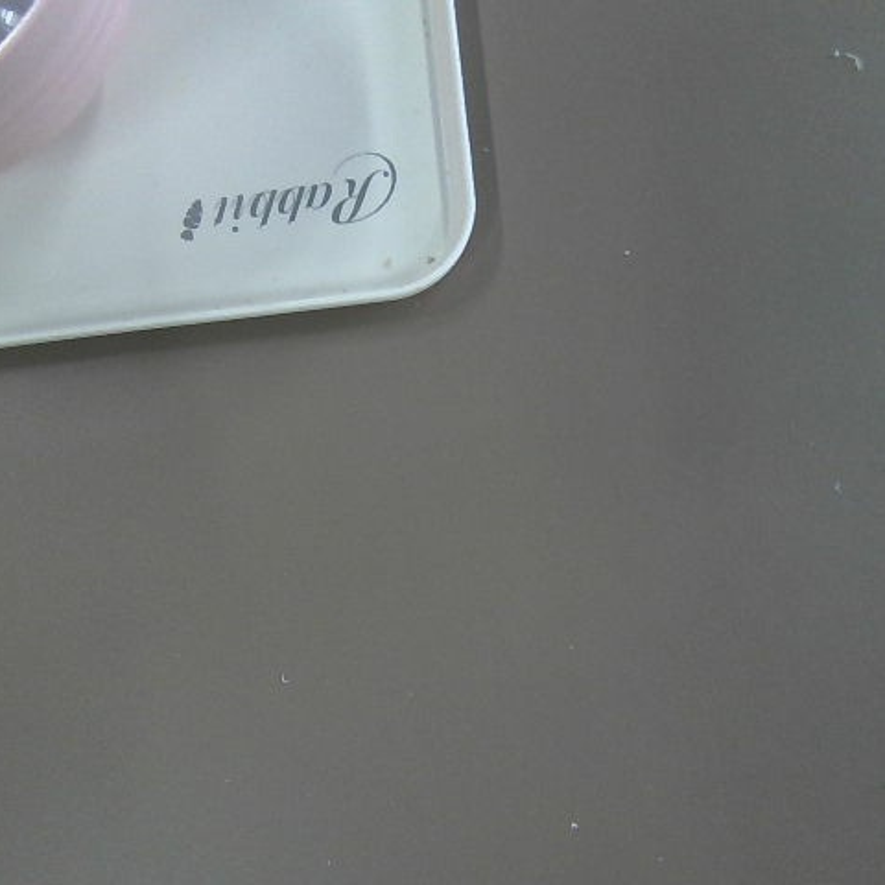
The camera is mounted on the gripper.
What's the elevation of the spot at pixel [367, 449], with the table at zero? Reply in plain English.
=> It's 0.00 meters up.
